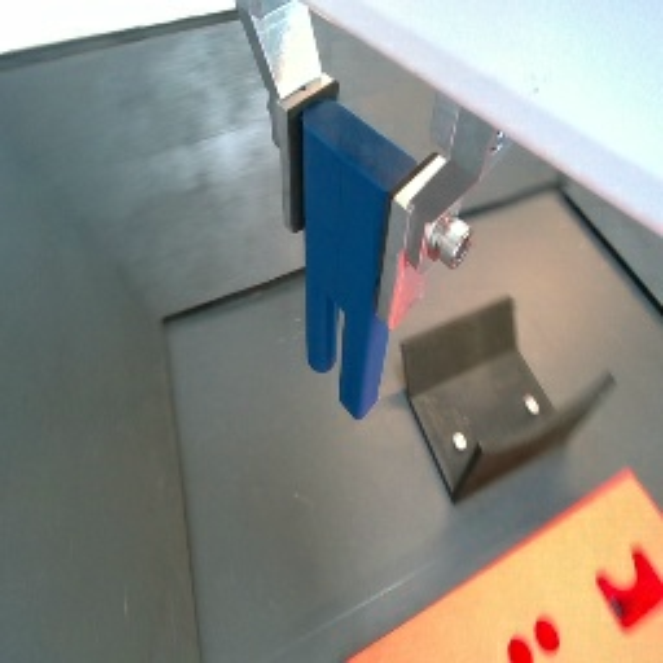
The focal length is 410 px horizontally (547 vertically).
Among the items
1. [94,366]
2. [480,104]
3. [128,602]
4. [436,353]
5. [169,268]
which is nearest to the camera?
[480,104]

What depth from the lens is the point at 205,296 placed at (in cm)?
41.4

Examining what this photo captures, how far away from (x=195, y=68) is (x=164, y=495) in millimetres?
303

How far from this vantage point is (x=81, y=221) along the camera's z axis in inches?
14.87

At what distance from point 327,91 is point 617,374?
39.2 centimetres

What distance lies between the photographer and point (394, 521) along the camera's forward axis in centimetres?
32.4

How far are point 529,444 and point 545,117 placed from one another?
11.16 inches

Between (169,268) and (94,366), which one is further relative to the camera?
(169,268)

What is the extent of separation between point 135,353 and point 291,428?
0.480 ft

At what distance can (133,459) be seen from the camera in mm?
305

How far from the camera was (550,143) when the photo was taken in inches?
2.66

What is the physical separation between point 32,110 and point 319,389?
32.7 centimetres

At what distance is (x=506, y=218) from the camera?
19.38 inches

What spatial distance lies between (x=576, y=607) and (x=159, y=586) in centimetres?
27.0

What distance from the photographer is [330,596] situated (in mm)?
298

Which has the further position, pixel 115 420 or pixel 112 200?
pixel 112 200

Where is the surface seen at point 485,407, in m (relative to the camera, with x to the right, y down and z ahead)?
(0.145, 0.050, 0.364)

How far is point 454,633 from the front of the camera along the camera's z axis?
0.243 m

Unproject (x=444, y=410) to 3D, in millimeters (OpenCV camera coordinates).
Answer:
(107, 51, 362)

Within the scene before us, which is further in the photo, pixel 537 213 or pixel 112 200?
pixel 537 213

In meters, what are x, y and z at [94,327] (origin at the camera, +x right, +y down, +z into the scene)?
(-0.191, -0.004, 0.336)

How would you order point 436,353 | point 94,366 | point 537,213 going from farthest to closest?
point 537,213
point 436,353
point 94,366

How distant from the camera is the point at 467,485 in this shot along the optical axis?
12.18 inches
